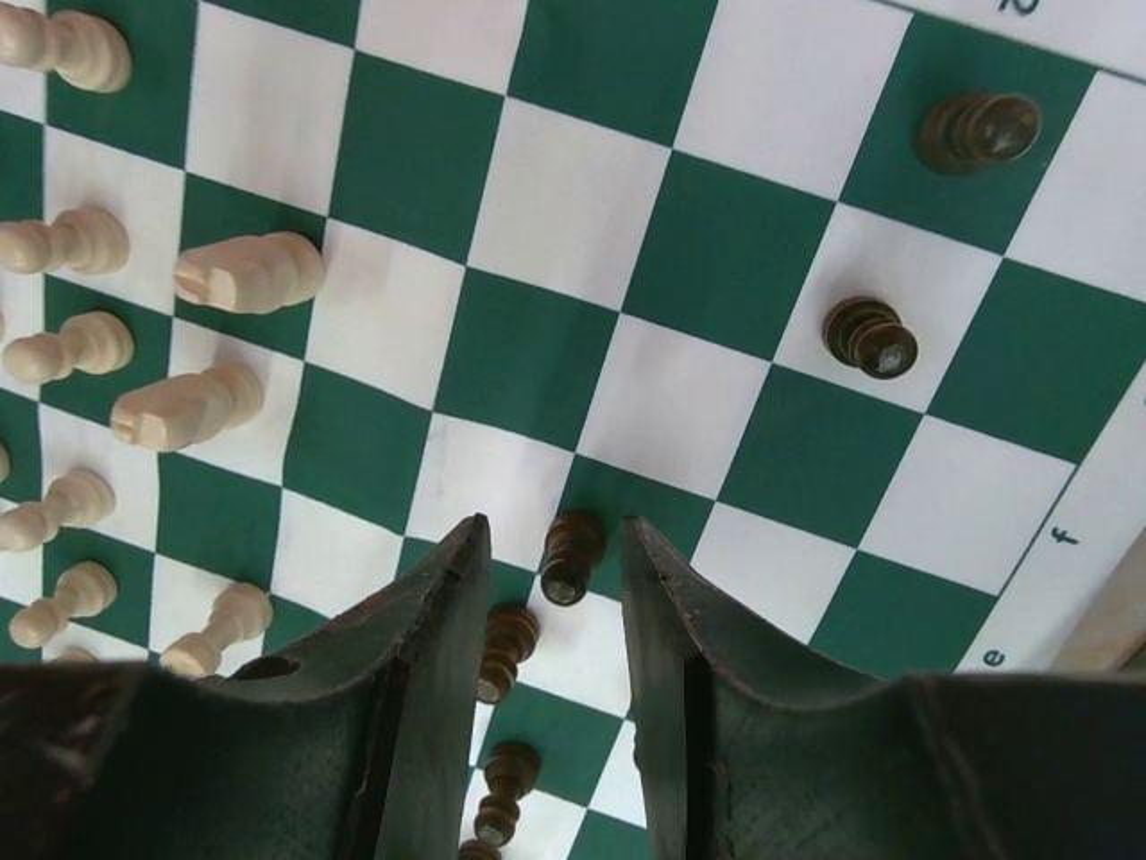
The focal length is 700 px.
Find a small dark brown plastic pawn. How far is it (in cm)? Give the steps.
Position in the image: (511, 626)
Edge pixels: (502, 700), (516, 606)
Span in the image = sqrt((516 - 502)^2 + (700 - 606)^2) = 95 px
Physical span ≈ 2.6 cm
Distance = focal length * physical span / span in the image = 700 * 2.6 / 95 = 19.2 cm
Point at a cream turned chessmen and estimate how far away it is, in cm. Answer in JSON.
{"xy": [248, 273], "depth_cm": 14.2}
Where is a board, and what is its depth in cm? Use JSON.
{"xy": [591, 215], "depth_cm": 15.7}
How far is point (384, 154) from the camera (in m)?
0.159
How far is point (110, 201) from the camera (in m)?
0.173
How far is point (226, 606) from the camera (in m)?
0.198
